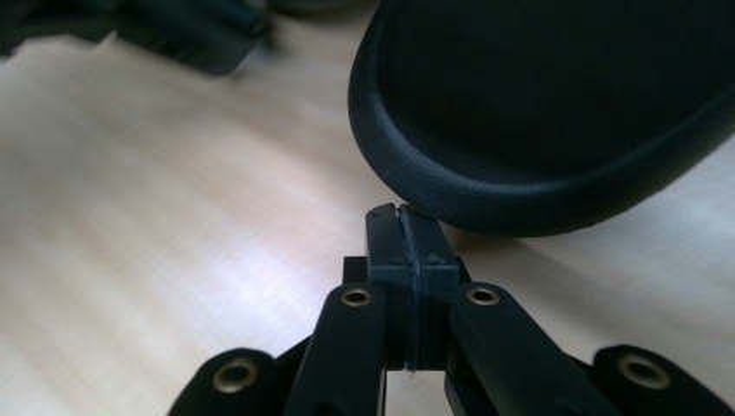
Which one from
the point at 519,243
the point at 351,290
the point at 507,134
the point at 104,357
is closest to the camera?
the point at 351,290

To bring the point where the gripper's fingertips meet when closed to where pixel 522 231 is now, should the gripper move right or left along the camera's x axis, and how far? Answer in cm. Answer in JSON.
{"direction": "right", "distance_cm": 2.9}

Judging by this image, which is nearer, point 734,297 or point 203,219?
point 734,297

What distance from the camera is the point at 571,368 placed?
0.173 ft

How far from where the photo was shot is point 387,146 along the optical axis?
9.2 cm

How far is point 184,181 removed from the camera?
0.151m

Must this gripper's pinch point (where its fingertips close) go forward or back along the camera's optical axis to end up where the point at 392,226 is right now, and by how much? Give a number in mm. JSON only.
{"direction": "back", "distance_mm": 23}

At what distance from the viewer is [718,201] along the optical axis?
0.361 feet

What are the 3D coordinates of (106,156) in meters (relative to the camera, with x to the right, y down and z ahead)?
(-0.112, -0.022, 0.162)

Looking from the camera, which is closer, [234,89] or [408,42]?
[408,42]

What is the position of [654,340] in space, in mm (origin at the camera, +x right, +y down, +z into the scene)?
(83, 38, 107)

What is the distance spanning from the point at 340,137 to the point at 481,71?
0.193 feet

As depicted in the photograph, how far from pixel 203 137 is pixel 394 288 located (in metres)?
0.115

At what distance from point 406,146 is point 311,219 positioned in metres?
0.054

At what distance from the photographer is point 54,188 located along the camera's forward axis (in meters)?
0.165

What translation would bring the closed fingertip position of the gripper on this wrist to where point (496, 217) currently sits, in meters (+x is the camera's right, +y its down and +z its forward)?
(0.023, -0.004, -0.021)

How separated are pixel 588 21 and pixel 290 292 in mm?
118

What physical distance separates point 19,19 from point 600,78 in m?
0.137

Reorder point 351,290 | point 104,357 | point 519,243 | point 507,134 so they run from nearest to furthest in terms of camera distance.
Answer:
point 351,290, point 507,134, point 519,243, point 104,357

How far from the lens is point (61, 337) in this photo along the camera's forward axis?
0.150m

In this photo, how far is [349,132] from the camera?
0.139 metres

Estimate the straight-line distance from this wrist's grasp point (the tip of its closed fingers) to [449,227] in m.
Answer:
0.021

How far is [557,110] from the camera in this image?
90 mm

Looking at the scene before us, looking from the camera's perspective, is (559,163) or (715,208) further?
(715,208)

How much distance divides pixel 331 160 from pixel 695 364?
12.6cm

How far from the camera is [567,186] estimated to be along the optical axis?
86mm

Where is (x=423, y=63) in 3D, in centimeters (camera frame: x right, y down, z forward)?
(1.5, -3.9, 10.1)
